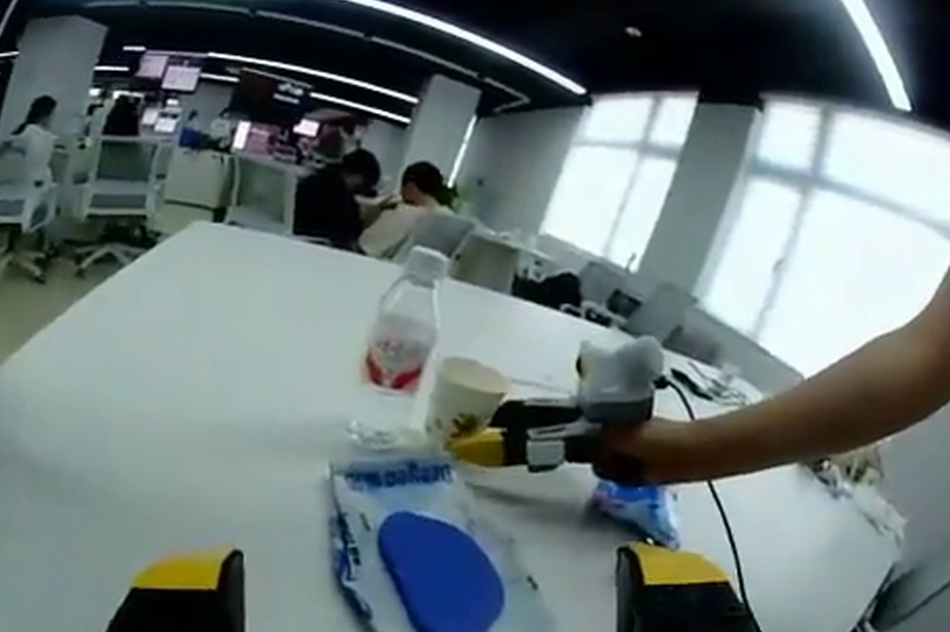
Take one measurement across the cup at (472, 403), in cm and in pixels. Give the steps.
Actual span ≈ 6.1 cm
Opposite edges: (430, 395), (497, 409)
Span in the image = √((497 − 430)² + (409 − 395)²) = 68 px
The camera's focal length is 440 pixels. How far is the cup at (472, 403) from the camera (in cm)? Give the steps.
Depth = focal length × actual span ÷ span in the image = 440 × 6.1 ÷ 68 = 39.5 cm
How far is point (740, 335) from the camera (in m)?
2.178
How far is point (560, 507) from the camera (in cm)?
39.3
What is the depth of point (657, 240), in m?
2.980
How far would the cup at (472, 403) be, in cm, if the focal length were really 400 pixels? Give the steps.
Depth = focal length × actual span ÷ span in the image = 400 × 6.1 ÷ 68 = 35.9 cm
